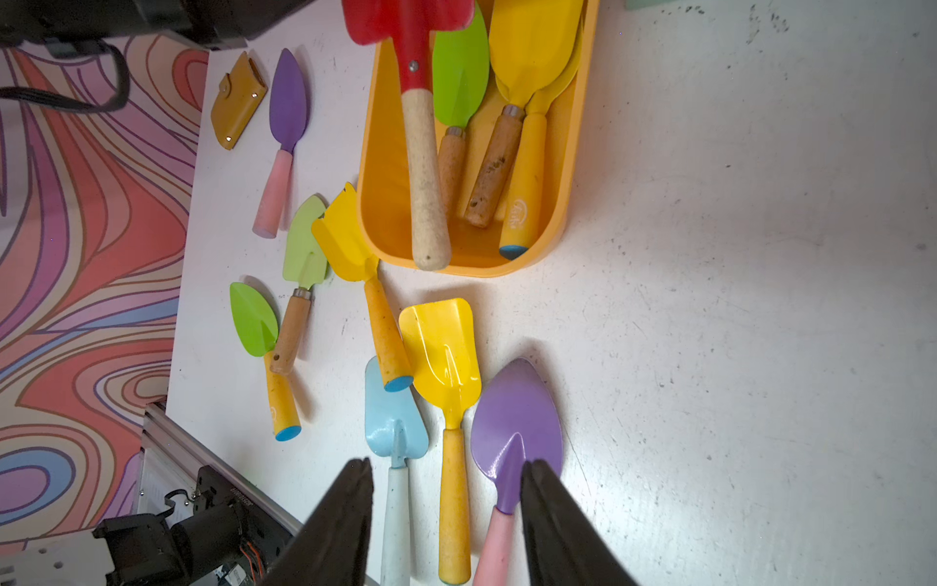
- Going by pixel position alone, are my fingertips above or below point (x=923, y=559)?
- above
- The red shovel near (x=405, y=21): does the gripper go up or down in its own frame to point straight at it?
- up
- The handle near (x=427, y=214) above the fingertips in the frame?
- yes
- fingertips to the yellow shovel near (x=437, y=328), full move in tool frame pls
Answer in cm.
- 1.6 centimetres to the left / 6.6 centimetres down / 18.0 centimetres forward
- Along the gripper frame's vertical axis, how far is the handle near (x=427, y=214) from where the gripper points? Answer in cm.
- 4.4 centimetres up
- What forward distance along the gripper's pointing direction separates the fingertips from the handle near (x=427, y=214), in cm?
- approx. 11.4 centimetres
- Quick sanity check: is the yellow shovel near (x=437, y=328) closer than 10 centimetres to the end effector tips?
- no
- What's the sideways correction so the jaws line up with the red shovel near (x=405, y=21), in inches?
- 1.1 inches to the left
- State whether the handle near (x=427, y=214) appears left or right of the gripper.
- left
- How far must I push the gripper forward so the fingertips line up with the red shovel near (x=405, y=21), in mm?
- approx. 148 millimetres
